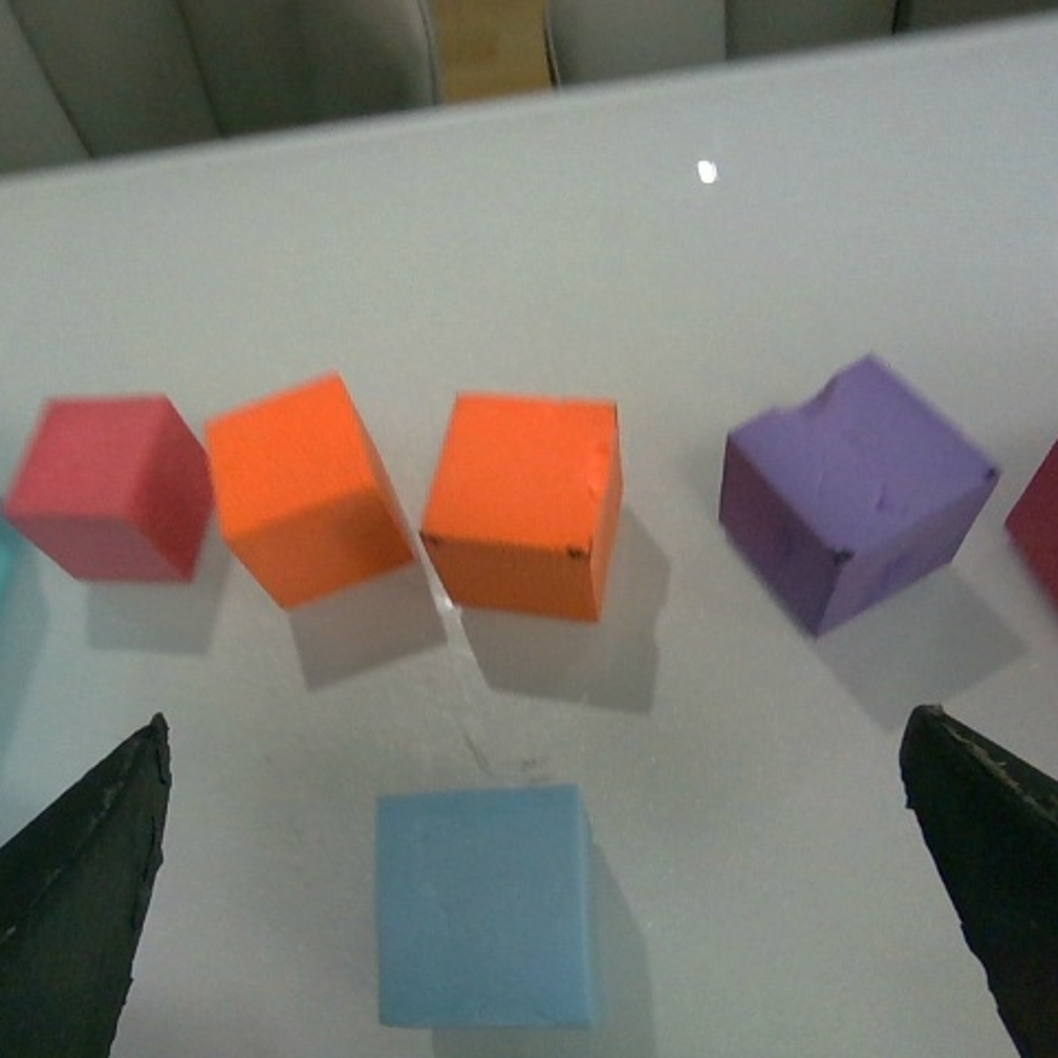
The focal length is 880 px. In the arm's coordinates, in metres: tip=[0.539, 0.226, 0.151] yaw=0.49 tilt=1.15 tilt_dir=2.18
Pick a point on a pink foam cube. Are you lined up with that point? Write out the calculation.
Pink foam cube: at (109, 497)
Where the gripper would land if lowered vertically: (628, 1002)
Gap right in the picture ~ -0.175 m
Gap up in the picture ~ 0.171 m
Picture right, in the arm's axes = (cos(yaw), sin(yaw)) = (cos(0.49), sin(0.49)) = (0.882, 0.471)
Picture up, in the arm's axes = (-sin(yaw), cos(yaw)) = (-0.471, 0.882)
Move = gap right * picture right + gap up * picture up = -0.175 * (0.882, 0.471) + 0.171 * (-0.471, 0.882) = (-0.235, 0.068) m
Goal = tip + move = (0.539, 0.226) + (-0.235, 0.068) = (0.304, 0.294) m
Length of the move = sqrt((-0.235)**2 + 0.068**2) = 0.245 m
Lined up (within 0.02 m)? 0.245 >= 0.02, so no
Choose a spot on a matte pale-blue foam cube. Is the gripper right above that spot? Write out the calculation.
Matte pale-blue foam cube: at (481, 869)
Where the gripper would land if lowered vertically: (628, 1002)
Gap right in the picture ~ -0.032 m
Gap up in the picture ~ 0.025 m
Picture right, in the arm's axes = (cos(yaw), sin(yaw)) = (cos(0.49), sin(0.49)) = (0.882, 0.471)
Picture up, in the arm's axes = (-sin(yaw), cos(yaw)) = (-0.471, 0.882)
Move = gap right * picture right + gap up * picture up = -0.032 * (0.882, 0.471) + 0.025 * (-0.471, 0.882) = (-0.040, 0.007) m
Goal = tip + move = (0.539, 0.226) + (-0.040, 0.007) = (0.499, 0.233) m
Length of the move = sqrt((-0.040)**2 + 0.007**2) = 0.041 m
Lined up (within 0.02 m)? 0.041 >= 0.02, so no
